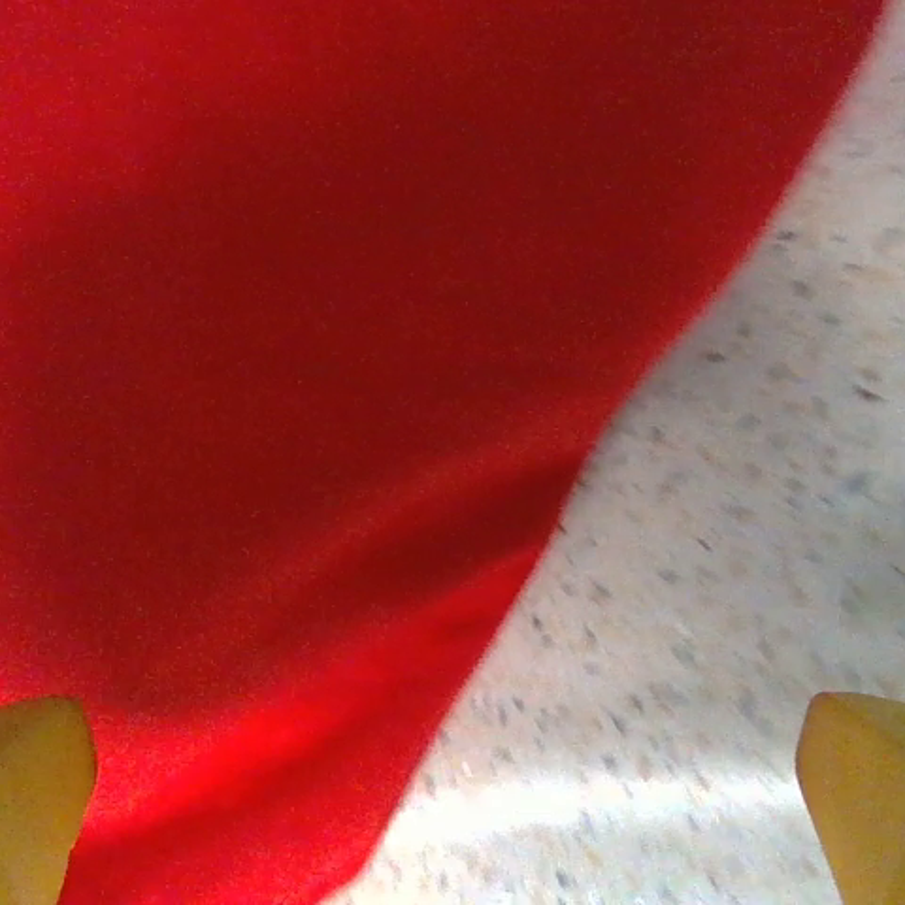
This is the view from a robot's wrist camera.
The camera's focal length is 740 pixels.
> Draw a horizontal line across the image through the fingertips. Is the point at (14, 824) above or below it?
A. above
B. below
B.
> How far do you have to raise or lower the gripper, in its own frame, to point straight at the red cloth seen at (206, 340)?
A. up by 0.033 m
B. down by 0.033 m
A.
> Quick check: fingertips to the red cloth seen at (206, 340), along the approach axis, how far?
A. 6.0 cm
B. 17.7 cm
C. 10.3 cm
A.
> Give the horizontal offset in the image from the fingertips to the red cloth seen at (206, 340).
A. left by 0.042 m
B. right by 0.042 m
A.
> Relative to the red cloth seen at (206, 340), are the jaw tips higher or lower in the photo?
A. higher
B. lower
B.
